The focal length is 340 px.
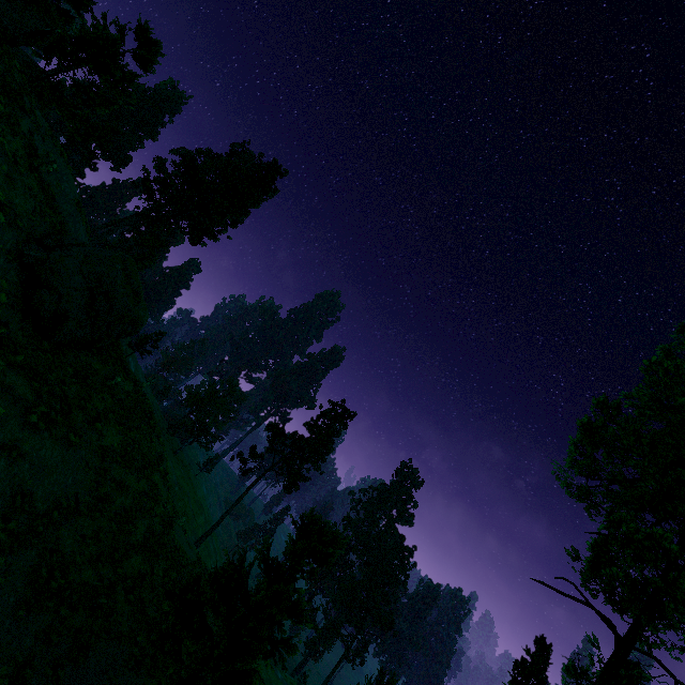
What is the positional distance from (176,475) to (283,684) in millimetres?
24815

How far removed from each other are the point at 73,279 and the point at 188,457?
7176cm

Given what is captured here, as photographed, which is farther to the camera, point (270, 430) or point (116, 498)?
point (270, 430)

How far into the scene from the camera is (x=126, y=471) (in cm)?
1409

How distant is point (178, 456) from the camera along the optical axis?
53.5 m

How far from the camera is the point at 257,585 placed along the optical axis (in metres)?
11.6

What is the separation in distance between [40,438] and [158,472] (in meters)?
7.48

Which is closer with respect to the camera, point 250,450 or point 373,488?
point 250,450

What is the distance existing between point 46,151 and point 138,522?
645 inches

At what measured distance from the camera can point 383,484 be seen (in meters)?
74.2

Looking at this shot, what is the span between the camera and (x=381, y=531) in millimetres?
65688

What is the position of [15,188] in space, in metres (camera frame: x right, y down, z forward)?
(-10.58, -4.97, 11.09)

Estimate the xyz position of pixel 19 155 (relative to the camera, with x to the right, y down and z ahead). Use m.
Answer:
(-10.92, -6.32, 11.59)

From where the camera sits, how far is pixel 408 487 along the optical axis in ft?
236

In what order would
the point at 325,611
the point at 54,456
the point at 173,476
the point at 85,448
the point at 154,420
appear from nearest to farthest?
1. the point at 54,456
2. the point at 85,448
3. the point at 154,420
4. the point at 173,476
5. the point at 325,611

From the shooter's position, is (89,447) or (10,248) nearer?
(10,248)

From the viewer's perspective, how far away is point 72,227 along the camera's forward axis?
15.8 m

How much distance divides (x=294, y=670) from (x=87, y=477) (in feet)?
251

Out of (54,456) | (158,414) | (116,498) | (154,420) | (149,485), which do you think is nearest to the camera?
(54,456)

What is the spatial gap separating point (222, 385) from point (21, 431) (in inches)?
2137

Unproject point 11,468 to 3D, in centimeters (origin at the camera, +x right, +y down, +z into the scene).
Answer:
(-887, 337, 917)

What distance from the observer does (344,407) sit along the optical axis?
48.2 meters

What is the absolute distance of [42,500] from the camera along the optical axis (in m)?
10.1
